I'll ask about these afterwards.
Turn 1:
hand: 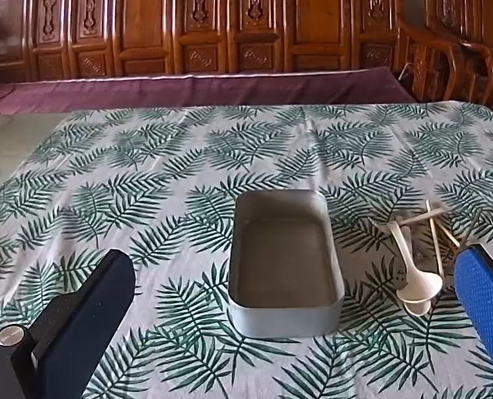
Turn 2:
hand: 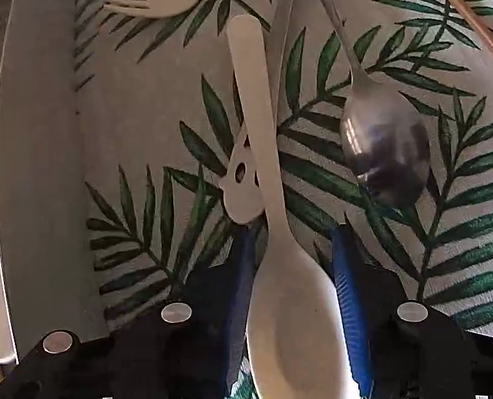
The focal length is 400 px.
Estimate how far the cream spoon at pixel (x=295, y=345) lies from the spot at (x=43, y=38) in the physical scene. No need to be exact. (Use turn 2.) It comes to 141 millimeters.
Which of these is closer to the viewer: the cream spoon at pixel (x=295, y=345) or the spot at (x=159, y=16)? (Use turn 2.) The closer one is the cream spoon at pixel (x=295, y=345).
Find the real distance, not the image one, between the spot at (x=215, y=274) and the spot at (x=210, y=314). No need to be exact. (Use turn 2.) Looks like 15 millimeters.
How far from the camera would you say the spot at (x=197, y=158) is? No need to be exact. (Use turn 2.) I'd say 144 millimeters.
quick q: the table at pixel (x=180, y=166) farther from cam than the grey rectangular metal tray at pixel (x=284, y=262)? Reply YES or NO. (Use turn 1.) YES.
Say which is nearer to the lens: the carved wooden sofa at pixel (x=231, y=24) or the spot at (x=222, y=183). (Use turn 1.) It's the spot at (x=222, y=183).
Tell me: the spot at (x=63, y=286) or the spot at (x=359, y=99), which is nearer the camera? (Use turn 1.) the spot at (x=63, y=286)
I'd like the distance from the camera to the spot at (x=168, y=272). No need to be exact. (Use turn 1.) Its depth is about 506 millimeters.
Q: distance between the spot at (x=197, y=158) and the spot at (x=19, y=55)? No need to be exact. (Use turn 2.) Estimated: 74 millimeters.
